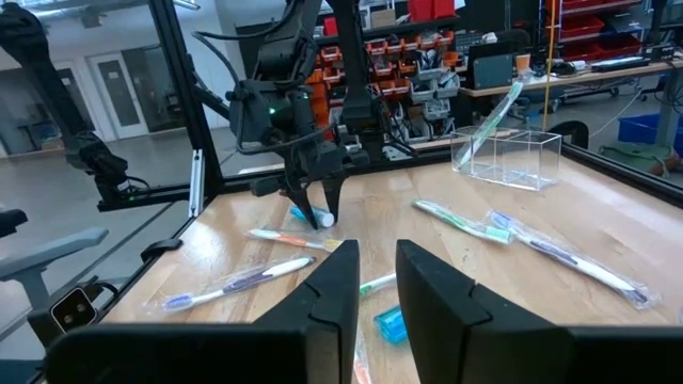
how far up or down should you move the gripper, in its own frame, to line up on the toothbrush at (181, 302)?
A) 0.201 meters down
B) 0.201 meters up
A
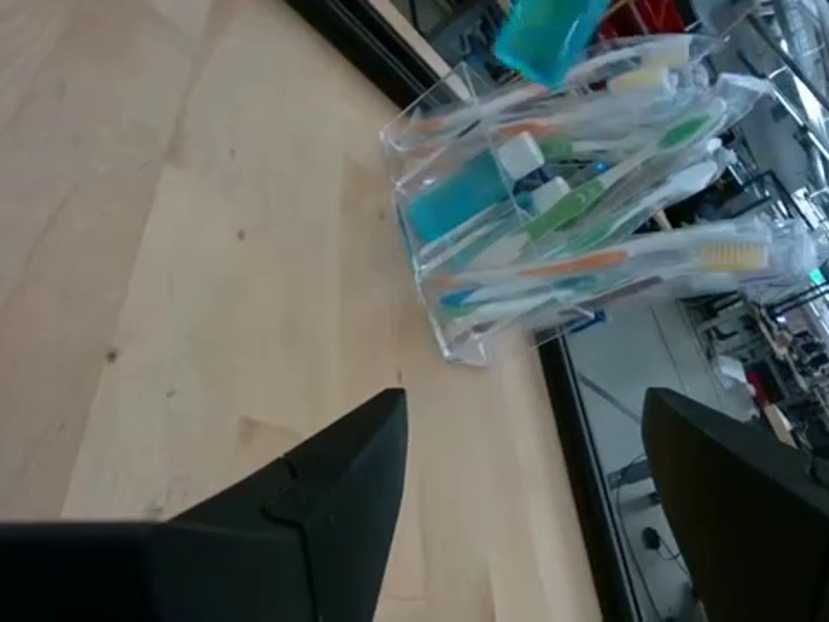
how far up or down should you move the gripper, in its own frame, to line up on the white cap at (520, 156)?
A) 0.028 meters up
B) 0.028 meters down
A
